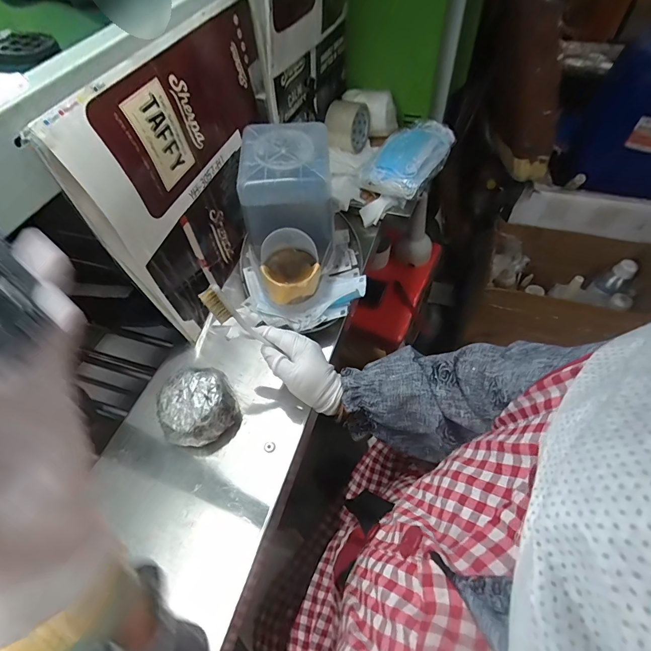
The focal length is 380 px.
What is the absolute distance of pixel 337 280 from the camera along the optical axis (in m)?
0.622

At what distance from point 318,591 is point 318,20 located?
0.896 meters

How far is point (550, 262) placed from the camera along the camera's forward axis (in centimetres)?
119.2

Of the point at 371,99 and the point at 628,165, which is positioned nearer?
the point at 371,99

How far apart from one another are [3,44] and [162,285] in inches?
11.99

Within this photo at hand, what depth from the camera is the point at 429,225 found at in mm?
1161

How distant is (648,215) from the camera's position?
1.013 meters

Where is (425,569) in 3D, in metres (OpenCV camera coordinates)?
(0.066, 0.162, 0.250)

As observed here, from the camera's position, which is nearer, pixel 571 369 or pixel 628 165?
pixel 571 369

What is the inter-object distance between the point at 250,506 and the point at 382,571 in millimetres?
564

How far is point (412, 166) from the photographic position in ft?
2.255

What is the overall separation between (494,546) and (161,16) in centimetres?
96.6

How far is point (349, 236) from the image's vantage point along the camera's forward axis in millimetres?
677

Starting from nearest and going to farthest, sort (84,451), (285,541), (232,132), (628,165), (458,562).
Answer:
(84,451) → (458,562) → (232,132) → (285,541) → (628,165)

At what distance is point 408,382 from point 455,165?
3.451 ft

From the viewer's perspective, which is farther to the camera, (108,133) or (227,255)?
(227,255)

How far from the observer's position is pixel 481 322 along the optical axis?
1091mm

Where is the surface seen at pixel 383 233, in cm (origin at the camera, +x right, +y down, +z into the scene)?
(14.6, -23.1, 94.6)

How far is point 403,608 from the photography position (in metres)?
0.242

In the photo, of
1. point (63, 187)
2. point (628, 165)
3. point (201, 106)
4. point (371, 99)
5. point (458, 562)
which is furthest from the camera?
point (628, 165)

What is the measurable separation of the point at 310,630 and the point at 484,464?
35.9 cm

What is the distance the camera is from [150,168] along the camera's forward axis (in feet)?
1.476

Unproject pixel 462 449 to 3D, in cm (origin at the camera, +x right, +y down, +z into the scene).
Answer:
(12.4, 11.2, 34.1)
